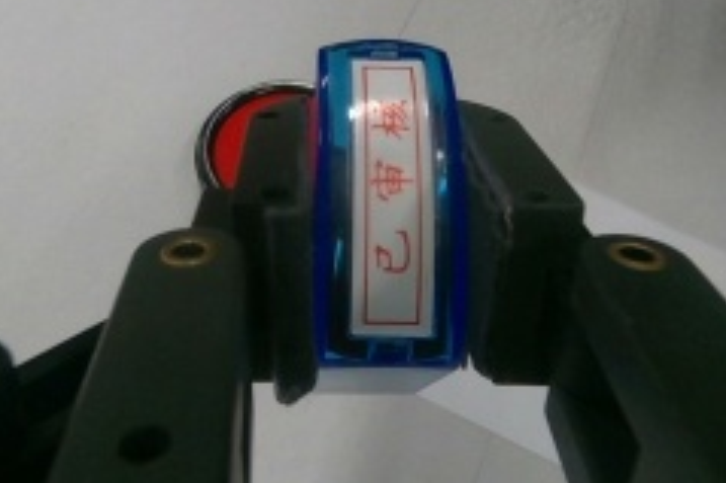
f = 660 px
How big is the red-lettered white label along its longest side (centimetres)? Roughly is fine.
4 cm.

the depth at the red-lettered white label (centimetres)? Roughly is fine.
10 cm.

